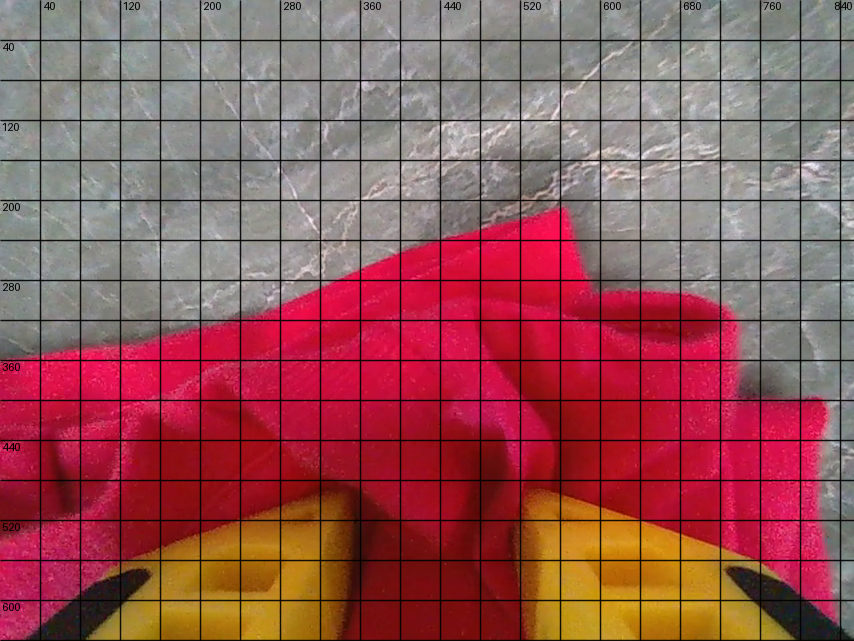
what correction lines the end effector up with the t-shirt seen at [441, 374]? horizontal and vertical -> 0.1 cm to the right; 3.0 cm up.
